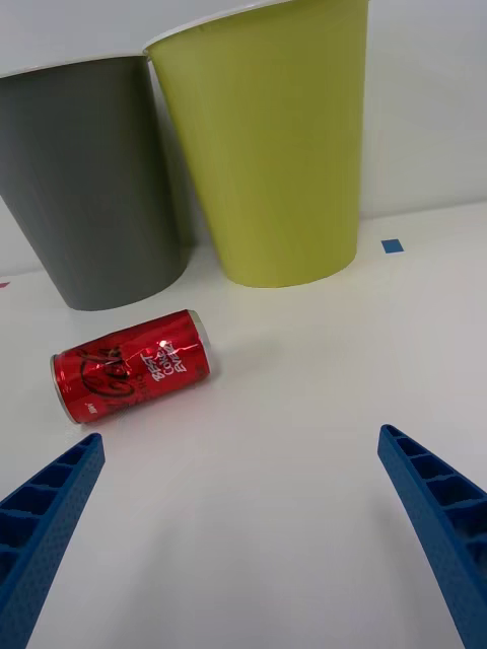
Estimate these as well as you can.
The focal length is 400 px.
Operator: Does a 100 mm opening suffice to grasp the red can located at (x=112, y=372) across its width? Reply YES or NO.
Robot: YES.
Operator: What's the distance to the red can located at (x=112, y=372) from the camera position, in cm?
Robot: 26.0 cm.
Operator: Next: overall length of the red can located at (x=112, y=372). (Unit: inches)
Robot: 4.0 in.
